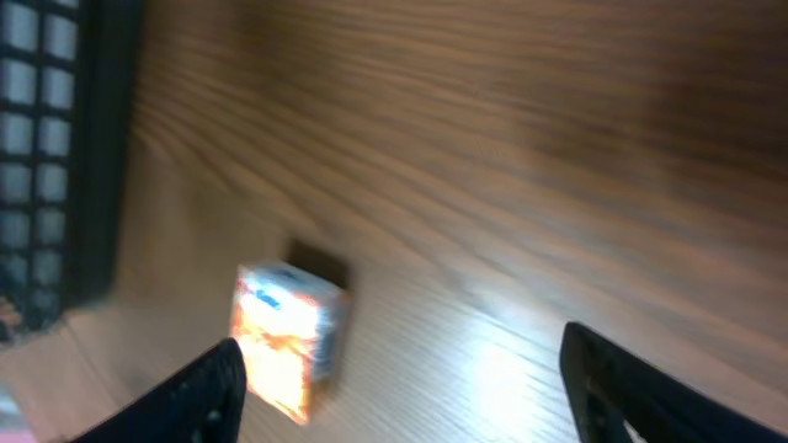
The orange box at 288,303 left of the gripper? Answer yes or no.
Yes

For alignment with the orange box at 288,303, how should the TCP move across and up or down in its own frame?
Left by 5.2 centimeters, down by 5.1 centimeters

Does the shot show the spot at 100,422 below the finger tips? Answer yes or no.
Yes

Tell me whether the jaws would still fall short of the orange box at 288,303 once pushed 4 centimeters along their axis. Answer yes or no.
Yes

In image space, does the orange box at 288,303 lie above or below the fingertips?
Above

